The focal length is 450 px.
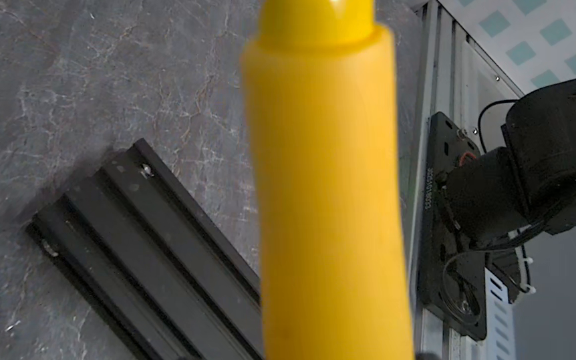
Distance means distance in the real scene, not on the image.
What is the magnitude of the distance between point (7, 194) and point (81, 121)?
48 mm

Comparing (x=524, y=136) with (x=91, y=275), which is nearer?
(x=91, y=275)

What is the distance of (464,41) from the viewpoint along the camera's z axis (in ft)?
1.935

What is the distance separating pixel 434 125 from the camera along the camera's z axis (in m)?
0.433

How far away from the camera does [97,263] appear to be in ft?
0.632

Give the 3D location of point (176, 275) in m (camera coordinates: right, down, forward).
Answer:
(-0.051, 0.040, 0.214)

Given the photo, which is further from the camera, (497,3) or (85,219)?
(497,3)

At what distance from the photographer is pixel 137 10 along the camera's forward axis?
0.276m

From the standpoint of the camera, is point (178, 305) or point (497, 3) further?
point (497, 3)

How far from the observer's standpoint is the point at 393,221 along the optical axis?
64mm

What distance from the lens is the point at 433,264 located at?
0.347m

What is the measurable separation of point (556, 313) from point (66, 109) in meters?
0.471

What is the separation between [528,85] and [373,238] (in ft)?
2.289

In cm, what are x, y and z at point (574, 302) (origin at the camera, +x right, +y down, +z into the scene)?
(31.1, 12.2, 49.2)

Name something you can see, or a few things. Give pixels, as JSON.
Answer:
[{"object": "handle", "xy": [324, 192]}]

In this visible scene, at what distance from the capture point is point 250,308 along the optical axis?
0.227 metres

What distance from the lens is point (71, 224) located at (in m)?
0.194

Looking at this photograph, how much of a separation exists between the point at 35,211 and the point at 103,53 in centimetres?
9.3
